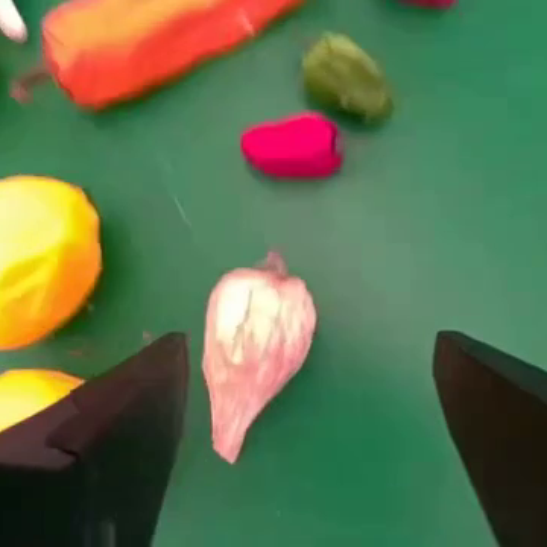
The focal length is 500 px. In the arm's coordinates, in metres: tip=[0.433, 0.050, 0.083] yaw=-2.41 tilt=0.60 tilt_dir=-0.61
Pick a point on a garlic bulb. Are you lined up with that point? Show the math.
Garlic bulb: at (259, 331)
Where the gripper would land if lowered straight down: (322, 366)
Error right in the picture ≈ -0.018 m
Error up in the picture ≈ 0.010 m
Picture right, in the arm's axes = (cos(yaw), sin(yaw)) = (cos(-2.41), sin(-2.41)) = (-0.744, -0.668)
Picture up, in the arm's axes = (-sin(yaw), cos(yaw)) = (0.668, -0.744)
Move = error right × picture right + error up × picture up = -0.018 × (-0.744, -0.668) + 0.010 × (0.668, -0.744) = (0.020, 0.005) m
Goal = tip + move = (0.433, 0.050) + (0.020, 0.005) = (0.453, 0.055) m
Length of the move = √(0.020² + 0.005²) = 0.021 m
Lined up (within 0.02 m)? 0.021 ≥ 0.02, so no
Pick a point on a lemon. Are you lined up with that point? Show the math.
Lemon: at (9, 260)
Where the gripper would land if lowered straight down: (322, 366)
Error right in the picture ≈ -0.099 m
Error up in the picture ≈ 0.032 m
Picture right, in the arm's axes = (cos(yaw), sin(yaw)) = (cos(-2.41), sin(-2.41)) = (-0.744, -0.668)
Picture up, in the arm's axes = (-sin(yaw), cos(yaw)) = (0.668, -0.744)
Move = error right × picture right + error up × picture up = -0.099 × (-0.744, -0.668) + 0.032 × (0.668, -0.744) = (0.095, 0.042) m
Goal = tip + move = (0.433, 0.050) + (0.095, 0.042) = (0.528, 0.092) m
Length of the move = √(0.095² + 0.042²) = 0.104 m
Lined up (within 0.02 m)? 0.104 ≥ 0.02, so no
